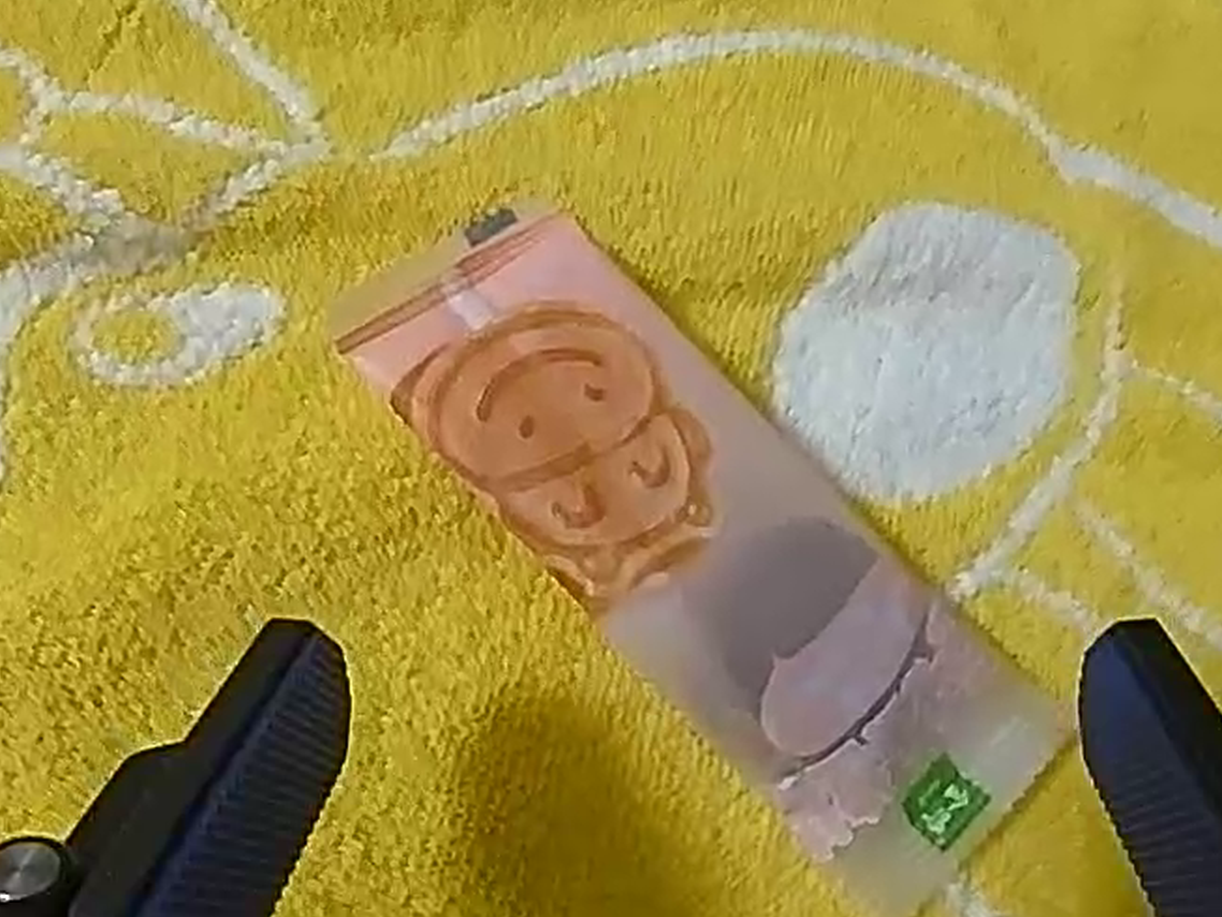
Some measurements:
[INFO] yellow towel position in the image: (135, 508)
